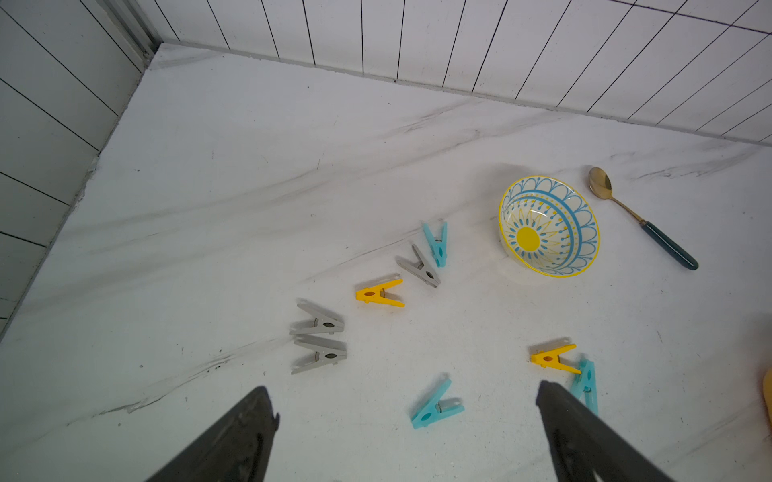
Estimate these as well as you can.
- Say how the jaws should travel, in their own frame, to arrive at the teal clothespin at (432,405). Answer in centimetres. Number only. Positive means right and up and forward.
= 3.6, -17.7, 11.4
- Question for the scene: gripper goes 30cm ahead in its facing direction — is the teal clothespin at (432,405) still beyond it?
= No
